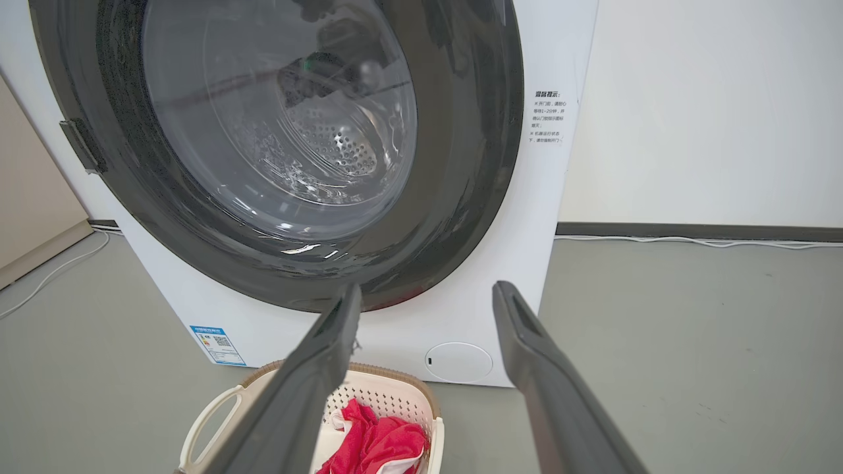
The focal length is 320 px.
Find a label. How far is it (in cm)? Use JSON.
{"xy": [545, 106], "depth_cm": 30.9}
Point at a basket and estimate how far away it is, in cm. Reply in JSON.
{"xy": [384, 389], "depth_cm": 48.3}
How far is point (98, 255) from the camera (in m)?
1.154
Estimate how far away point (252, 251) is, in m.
0.445
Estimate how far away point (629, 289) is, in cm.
79.1
